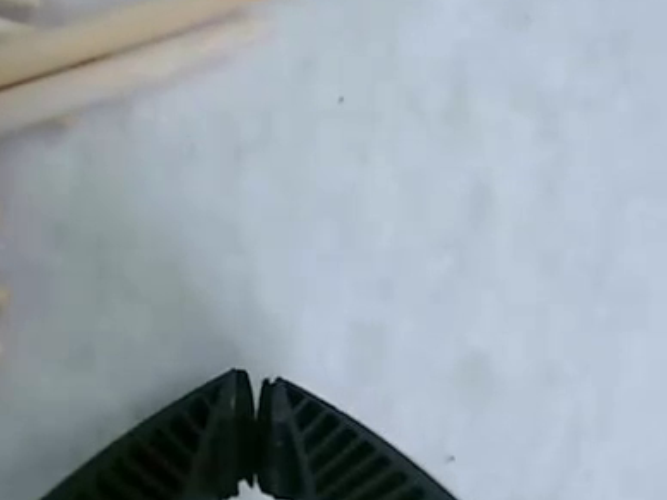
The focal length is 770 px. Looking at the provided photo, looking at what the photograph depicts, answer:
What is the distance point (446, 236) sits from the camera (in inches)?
5.98

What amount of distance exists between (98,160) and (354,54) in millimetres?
51

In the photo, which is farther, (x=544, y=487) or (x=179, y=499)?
(x=544, y=487)

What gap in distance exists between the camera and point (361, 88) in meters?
0.147

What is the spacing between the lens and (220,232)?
0.138 metres

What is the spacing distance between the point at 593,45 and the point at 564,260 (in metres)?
0.043

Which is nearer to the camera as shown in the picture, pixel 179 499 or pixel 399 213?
pixel 179 499

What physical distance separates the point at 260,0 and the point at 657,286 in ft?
0.324

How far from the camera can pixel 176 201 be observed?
5.37 inches

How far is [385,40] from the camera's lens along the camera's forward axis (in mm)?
149

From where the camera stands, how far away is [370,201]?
0.484ft

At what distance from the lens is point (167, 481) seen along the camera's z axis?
105 mm

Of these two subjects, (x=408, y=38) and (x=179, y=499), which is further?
(x=408, y=38)

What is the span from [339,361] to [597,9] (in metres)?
0.087

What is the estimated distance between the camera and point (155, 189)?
136 mm

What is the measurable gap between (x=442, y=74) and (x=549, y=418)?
7.2 cm

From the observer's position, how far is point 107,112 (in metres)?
0.135

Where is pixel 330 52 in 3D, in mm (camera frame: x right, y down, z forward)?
(-1, -36, 146)

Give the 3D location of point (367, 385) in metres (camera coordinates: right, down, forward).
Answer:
(0.006, 0.026, 0.147)

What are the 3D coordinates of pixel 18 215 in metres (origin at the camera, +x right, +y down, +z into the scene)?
(-0.053, -0.006, 0.131)

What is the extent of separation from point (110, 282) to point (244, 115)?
3.8cm
